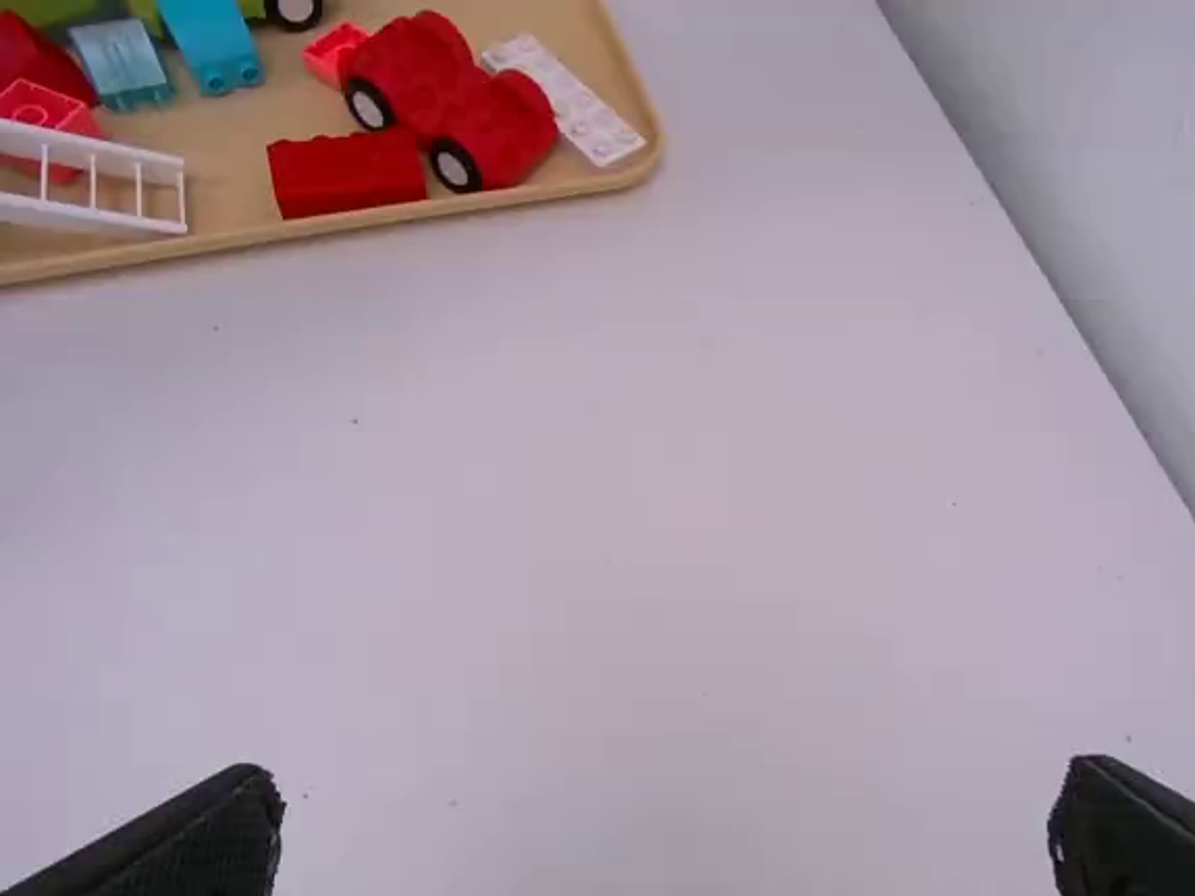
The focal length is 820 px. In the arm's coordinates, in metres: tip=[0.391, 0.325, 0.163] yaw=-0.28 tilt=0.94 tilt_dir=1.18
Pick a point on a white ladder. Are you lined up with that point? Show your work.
White ladder: pixel (52, 146)
Going straight down, the gripper lands at: (586, 889)
Gap right in the image ≈ -0.232 m
Gap up in the image ≈ 0.270 m
Image right, in the arm's axes = (cos(yaw), sin(yaw)) = (cos(-0.28), sin(-0.28)) = (0.961, -0.276)
Image up, in the arm's axes = (-sin(yaw), cos(yaw)) = (0.276, 0.961)
Move = gap right × image right + gap up × image up = -0.232 × (0.961, -0.276) + 0.270 × (0.276, 0.961) = (-0.148, 0.324) m
New position = tip + move = (0.391, 0.325) + (-0.148, 0.324) = (0.243, 0.649) m
Length of the move = √((-0.148)² + 0.324²) = 0.356 m
Lined up (within 0.02 m)? 0.356 ≥ 0.02, so no
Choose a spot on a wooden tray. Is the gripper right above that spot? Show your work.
Wooden tray: pixel (219, 134)
Going straight down, the gripper lands at: (586, 889)
Gap right in the image ≈ -0.189 m
Gap up in the image ≈ 0.321 m
Image right, in the arm's axes = (cos(yaw), sin(yaw)) = (cos(-0.28), sin(-0.28)) = (0.961, -0.276)
Image up, in the arm's axes = (-sin(yaw), cos(yaw)) = (0.276, 0.961)
Move = gap right × image right + gap up × image up = -0.189 × (0.961, -0.276) + 0.321 × (0.276, 0.961) = (-0.093, 0.361) m
New position = tip + move = (0.391, 0.325) + (-0.093, 0.361) = (0.298, 0.686) m
Length of the move = √((-0.093)² + 0.361²) = 0.373 m
Lined up (within 0.02 m)? 0.373 ≥ 0.02, so no
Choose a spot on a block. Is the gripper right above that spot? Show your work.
Block: pixel (117, 50)
Going straight down, the gripper lands at: (586, 889)
Gap right in the image ≈ -0.231 m
Gap up in the image ≈ 0.343 m
Image right, in the arm's axes = (cos(yaw), sin(yaw)) = (cos(-0.28), sin(-0.28)) = (0.961, -0.276)
Image up, in the arm's axes = (-sin(yaw), cos(yaw)) = (0.276, 0.961)
Move = gap right × image right + gap up × image up = -0.231 × (0.961, -0.276) + 0.343 × (0.276, 0.961) = (-0.127, 0.393) m
New position = tip + move = (0.391, 0.325) + (-0.127, 0.393) = (0.264, 0.718) m
Length of the move = √((-0.127)² + 0.393²) = 0.413 m
Lined up (within 0.02 m)? 0.413 ≥ 0.02, so no
